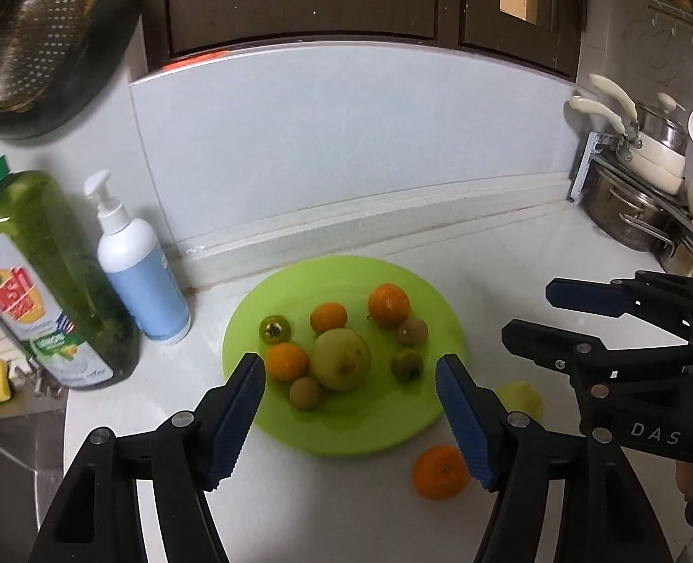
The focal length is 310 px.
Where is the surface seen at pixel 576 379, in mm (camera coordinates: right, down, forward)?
(88, 38, 91)

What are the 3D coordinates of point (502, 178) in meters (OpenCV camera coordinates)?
(0.255, -0.169, 0.444)

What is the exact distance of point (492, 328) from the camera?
0.300 m

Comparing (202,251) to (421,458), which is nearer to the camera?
(421,458)

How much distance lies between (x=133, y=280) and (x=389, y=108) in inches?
12.29

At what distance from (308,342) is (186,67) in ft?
0.938

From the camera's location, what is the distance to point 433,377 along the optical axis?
0.248 metres

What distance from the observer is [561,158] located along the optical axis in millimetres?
470

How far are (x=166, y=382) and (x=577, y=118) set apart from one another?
765 mm

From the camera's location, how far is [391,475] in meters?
0.200

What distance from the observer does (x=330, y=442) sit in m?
0.207

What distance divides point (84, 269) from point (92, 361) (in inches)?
3.39

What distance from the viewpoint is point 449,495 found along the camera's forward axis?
0.548ft

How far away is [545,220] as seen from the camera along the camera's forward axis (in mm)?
465

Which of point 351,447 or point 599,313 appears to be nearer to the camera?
point 599,313

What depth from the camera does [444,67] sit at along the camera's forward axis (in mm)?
290

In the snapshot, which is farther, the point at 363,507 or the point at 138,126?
the point at 138,126

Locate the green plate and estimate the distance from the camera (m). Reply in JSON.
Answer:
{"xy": [434, 309], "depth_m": 0.299}
